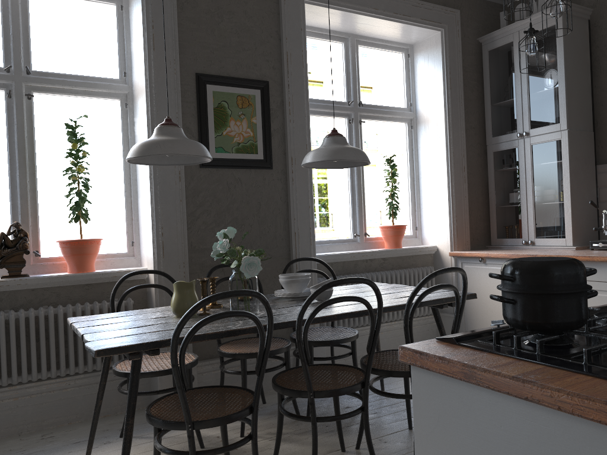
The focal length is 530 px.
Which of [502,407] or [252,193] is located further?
[252,193]

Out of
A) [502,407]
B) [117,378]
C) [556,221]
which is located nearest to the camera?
[502,407]

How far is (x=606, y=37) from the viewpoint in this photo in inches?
164

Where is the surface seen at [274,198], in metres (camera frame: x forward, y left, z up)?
(3.69, 0.37, 0.21)

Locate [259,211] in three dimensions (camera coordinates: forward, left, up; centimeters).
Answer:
(363, 46, 11)

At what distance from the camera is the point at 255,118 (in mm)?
3620

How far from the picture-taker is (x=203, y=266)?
3.42 meters

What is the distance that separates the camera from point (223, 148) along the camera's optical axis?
138 inches

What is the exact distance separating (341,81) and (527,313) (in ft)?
26.6

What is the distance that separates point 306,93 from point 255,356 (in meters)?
1.94

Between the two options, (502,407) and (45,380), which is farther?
(45,380)

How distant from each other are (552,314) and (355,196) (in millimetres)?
3512

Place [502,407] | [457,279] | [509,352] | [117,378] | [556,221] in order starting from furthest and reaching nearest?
1. [457,279]
2. [556,221]
3. [117,378]
4. [509,352]
5. [502,407]

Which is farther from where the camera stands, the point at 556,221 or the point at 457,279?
the point at 457,279

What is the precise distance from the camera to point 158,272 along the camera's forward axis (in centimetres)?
310

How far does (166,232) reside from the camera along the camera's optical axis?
3.27 meters

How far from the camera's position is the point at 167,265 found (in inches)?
129

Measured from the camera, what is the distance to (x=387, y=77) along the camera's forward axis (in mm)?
9259

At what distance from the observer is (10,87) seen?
3216 millimetres

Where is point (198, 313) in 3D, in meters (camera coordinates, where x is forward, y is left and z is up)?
(2.55, 0.62, -0.42)

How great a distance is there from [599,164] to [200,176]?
315 cm

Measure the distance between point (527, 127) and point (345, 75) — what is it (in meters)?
1.59

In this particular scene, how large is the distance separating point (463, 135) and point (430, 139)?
289 millimetres
